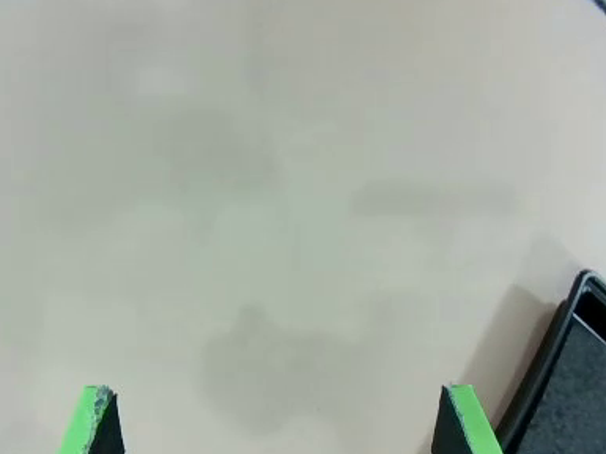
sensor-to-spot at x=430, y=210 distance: 11.5 inches
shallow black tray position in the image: x=594, y=412
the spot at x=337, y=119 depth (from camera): 11.4 inches
